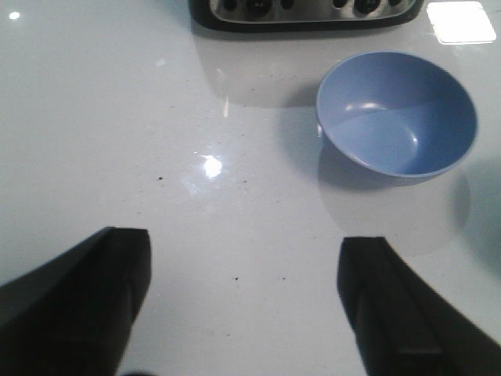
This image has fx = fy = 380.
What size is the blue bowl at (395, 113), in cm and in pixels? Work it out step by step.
Actual size ≈ 13.0 cm
Edge pixels: (320, 86), (471, 145)
Apparent size = sqrt((471 - 320)^2 + (145 - 86)^2) = 162 px
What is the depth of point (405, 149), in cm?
36.8
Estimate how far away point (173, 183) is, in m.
0.35
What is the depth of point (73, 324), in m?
0.07
